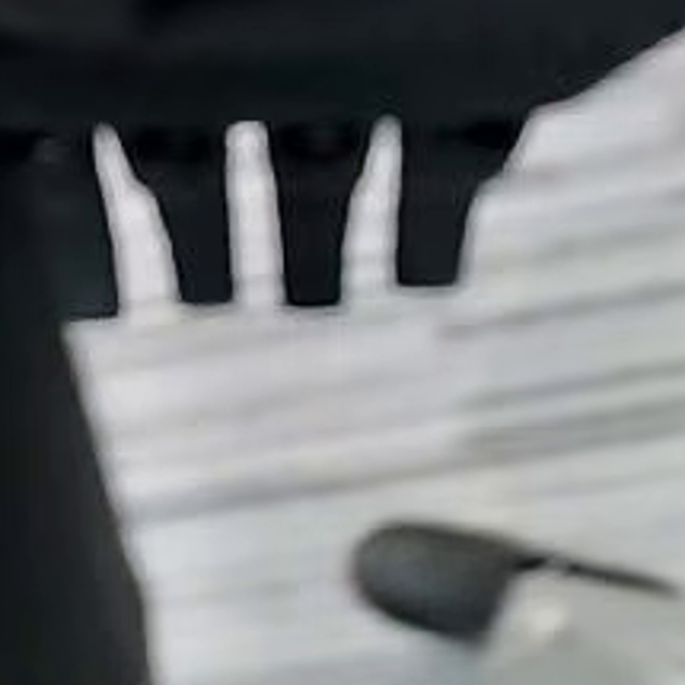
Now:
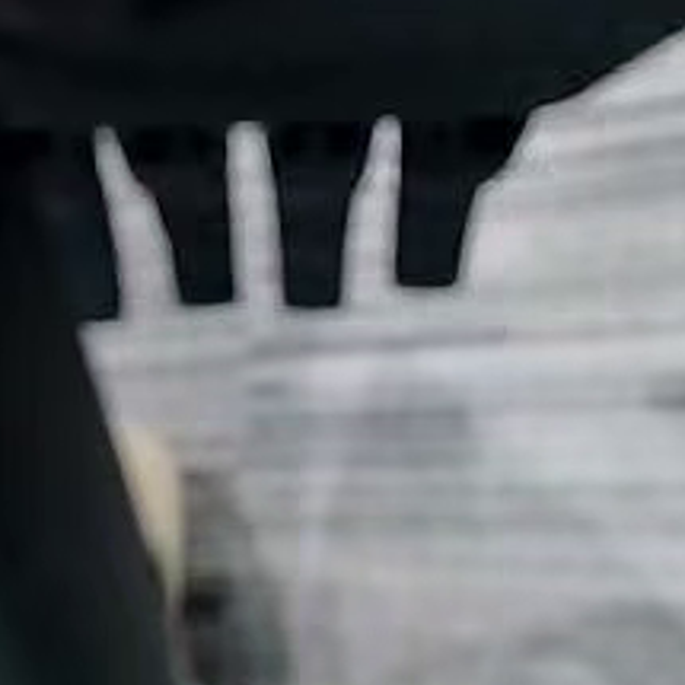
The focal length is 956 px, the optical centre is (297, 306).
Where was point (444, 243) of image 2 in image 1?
on the gripper
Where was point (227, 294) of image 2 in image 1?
on the gripper
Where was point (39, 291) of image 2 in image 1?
on the gripper
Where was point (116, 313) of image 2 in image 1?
on the gripper
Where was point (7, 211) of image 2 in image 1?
on the gripper
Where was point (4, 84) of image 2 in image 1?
on the gripper
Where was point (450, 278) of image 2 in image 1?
on the gripper
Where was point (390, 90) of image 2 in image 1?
on the gripper
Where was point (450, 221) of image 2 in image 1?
on the gripper
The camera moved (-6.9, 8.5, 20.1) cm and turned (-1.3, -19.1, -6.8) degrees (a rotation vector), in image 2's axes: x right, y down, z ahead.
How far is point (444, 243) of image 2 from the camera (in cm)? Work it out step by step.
Match in image 1: it moves with the camera, so can't triangulate
Depth ≈ 15.7 cm
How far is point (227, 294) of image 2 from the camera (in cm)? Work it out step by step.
Match in image 1: it moves with the camera, so can't triangulate
Depth ≈ 15.6 cm
